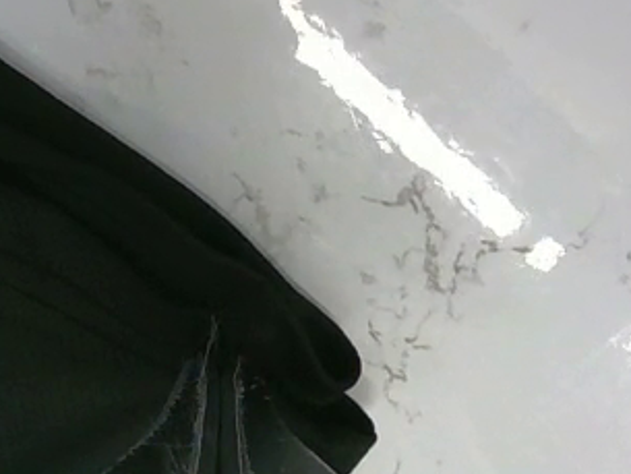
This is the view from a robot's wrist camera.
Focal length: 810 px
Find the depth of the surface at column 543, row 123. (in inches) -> 5.8 inches.
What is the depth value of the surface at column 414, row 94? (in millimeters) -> That's 143 millimeters.
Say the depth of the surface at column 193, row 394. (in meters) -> Around 0.123 meters.
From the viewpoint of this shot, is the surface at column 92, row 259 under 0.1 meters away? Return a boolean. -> false
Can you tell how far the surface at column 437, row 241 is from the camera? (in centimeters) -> I'd estimate 15.4 centimeters.
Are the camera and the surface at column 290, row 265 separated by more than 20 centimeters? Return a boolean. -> false
